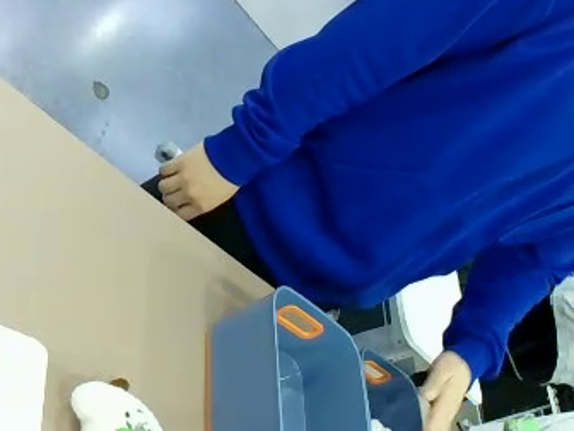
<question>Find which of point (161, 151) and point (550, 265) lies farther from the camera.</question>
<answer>Point (161, 151).</answer>
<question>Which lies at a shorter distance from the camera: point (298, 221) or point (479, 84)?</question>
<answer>Point (479, 84).</answer>
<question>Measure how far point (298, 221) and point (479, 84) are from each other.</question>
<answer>292 mm.</answer>
